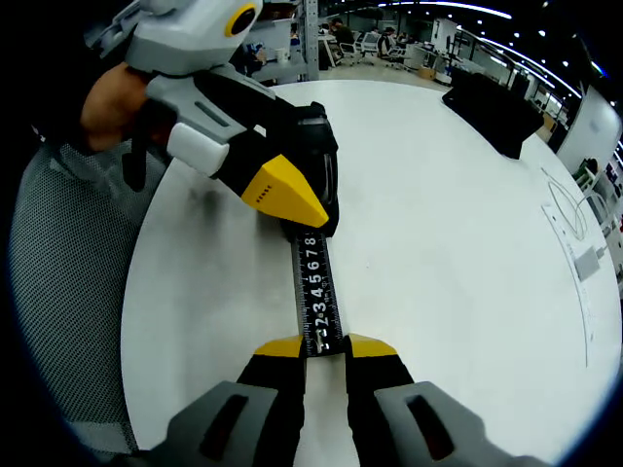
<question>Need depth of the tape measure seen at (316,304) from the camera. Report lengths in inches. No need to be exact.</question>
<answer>The camera sees the tape measure seen at (316,304) at a depth of 5 in.</answer>
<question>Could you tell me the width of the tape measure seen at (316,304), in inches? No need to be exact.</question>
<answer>The real width of the tape measure seen at (316,304) is roughly 1 in.</answer>
